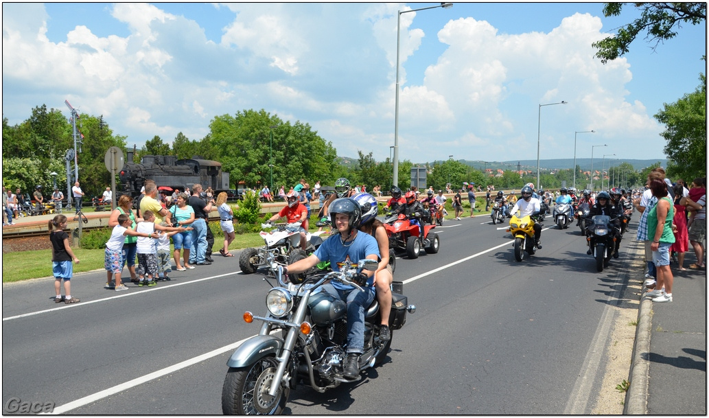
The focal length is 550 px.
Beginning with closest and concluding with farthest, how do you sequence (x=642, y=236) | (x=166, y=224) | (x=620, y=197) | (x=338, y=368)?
(x=338, y=368) < (x=642, y=236) < (x=166, y=224) < (x=620, y=197)

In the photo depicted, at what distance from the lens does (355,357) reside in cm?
470

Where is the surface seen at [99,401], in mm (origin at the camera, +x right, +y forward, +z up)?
(-2240, 4828, -1686)

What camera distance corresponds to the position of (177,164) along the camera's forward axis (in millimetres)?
45344

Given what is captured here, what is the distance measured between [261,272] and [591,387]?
780 cm

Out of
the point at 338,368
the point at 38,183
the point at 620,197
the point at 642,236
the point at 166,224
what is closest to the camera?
the point at 338,368

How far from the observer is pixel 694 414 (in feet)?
14.3

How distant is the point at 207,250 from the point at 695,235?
11010 mm

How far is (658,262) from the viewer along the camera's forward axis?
27.3 ft

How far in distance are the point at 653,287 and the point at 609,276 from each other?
77.8 inches

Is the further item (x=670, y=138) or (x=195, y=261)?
(x=670, y=138)

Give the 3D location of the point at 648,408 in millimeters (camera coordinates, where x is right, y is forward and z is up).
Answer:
(2402, 4500, -1633)

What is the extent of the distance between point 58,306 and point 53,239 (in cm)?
106

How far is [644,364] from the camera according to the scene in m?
5.49

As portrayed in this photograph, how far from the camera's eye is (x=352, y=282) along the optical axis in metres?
4.46

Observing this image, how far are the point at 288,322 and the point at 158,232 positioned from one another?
25.8 ft

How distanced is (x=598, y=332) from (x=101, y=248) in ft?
48.8

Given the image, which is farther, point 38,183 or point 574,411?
point 38,183

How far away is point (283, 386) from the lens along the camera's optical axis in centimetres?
432

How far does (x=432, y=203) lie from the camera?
23.3 metres

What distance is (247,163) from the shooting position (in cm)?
7569

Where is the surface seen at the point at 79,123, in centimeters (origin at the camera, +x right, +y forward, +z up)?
(-3522, 7044, 1098)

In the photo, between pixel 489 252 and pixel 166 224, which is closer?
pixel 166 224
